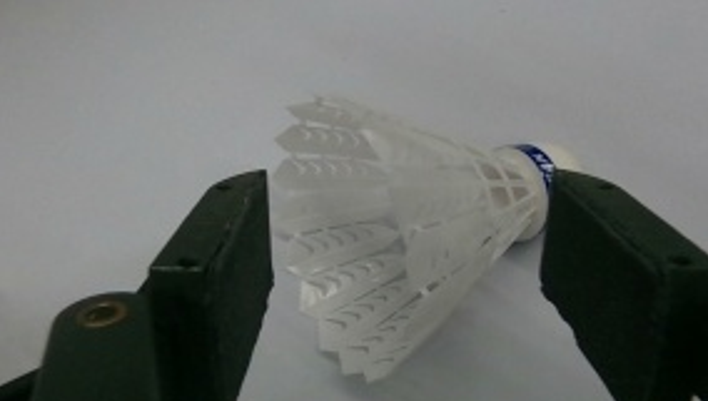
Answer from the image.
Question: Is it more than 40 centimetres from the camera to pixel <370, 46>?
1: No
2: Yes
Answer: 1

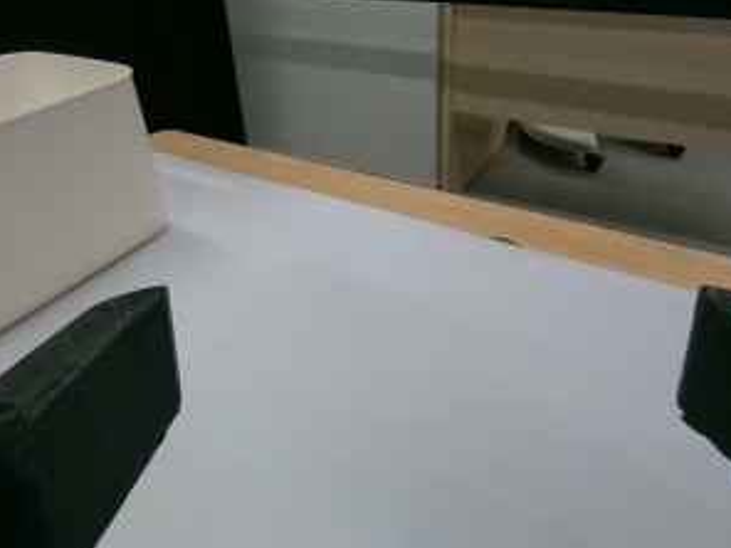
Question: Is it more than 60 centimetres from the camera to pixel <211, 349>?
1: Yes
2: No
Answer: 2

